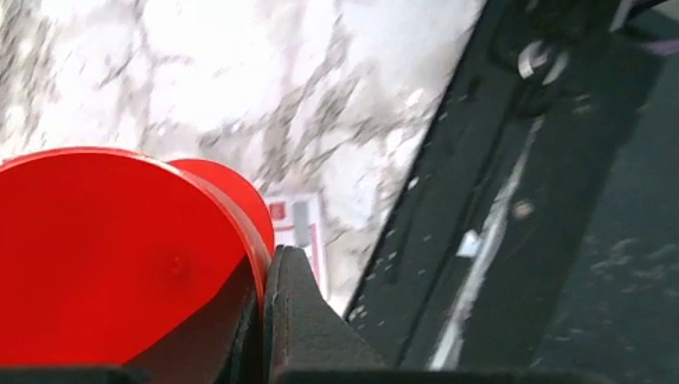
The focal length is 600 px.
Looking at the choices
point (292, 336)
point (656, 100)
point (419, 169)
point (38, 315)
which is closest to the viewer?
point (292, 336)

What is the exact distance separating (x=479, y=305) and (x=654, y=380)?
13.6 centimetres

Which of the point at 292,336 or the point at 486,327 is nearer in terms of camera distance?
the point at 292,336

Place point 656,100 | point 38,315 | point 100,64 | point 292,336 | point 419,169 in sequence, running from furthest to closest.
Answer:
1. point 656,100
2. point 419,169
3. point 100,64
4. point 38,315
5. point 292,336

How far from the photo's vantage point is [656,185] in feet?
1.384

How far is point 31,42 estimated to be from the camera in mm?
352

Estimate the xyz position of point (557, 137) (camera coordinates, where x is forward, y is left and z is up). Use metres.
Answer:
(0.409, -0.144, 0.037)

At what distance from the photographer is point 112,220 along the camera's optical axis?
0.151 m

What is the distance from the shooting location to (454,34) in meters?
0.399

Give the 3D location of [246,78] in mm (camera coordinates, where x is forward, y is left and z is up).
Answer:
(375, 59, 71)

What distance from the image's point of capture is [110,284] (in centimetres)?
15.9

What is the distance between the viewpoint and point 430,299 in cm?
39.5

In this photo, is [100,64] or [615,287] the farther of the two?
[615,287]

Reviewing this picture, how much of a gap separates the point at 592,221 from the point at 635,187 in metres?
0.039

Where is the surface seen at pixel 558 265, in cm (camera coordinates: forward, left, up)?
(40.9, -14.4, -4.8)

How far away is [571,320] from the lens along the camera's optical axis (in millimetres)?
411

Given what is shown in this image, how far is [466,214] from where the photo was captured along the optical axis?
40.0 centimetres

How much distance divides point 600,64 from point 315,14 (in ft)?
0.640

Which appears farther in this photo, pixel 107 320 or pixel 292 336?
pixel 107 320

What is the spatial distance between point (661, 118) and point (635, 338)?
0.493 feet

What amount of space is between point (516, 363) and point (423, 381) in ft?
1.313

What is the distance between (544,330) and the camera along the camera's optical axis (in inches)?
16.05

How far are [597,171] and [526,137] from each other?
0.055 meters
